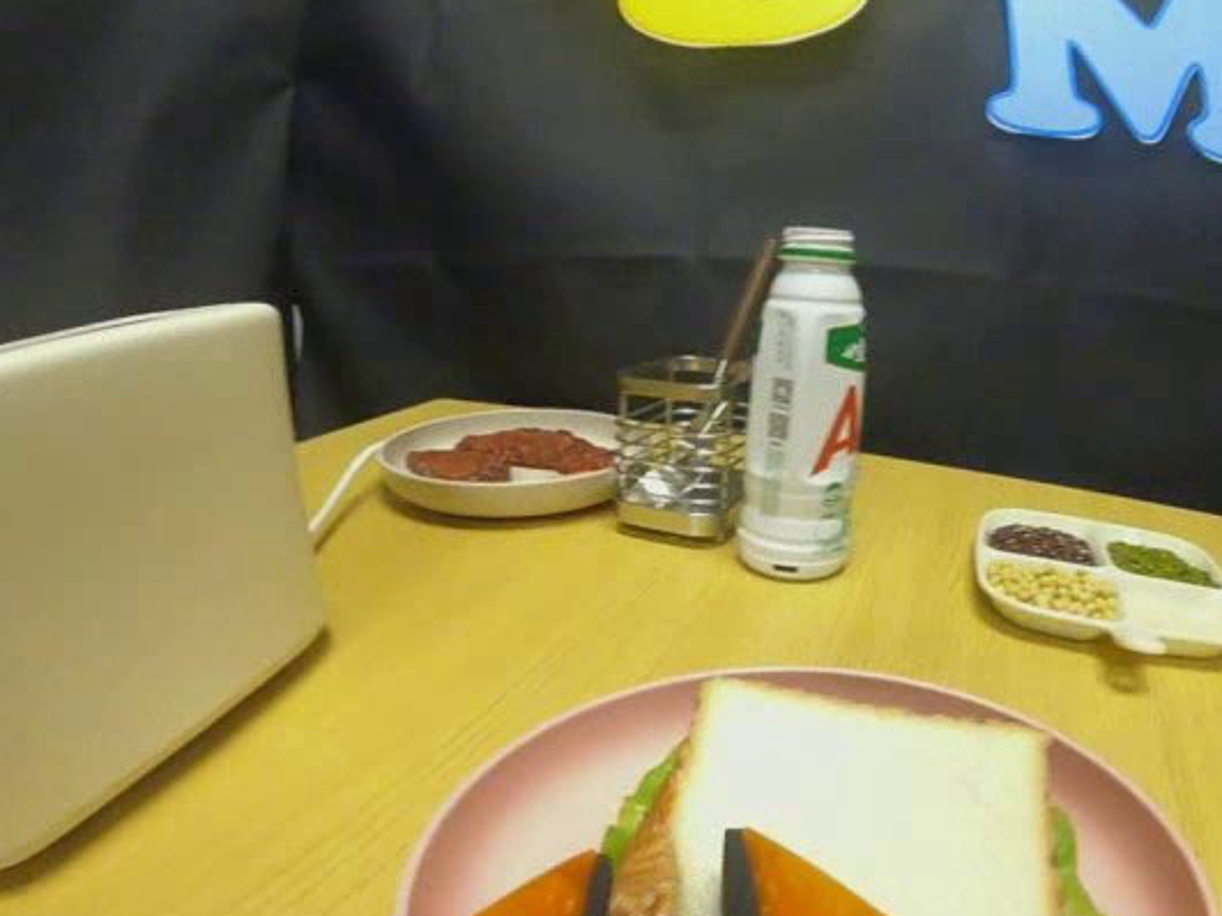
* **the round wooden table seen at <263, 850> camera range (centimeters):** 19.4
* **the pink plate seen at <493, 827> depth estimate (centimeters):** 19.7
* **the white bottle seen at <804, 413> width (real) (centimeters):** 5.8
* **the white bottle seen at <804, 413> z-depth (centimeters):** 35.8
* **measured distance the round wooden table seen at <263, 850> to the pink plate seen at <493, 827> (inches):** 3.3
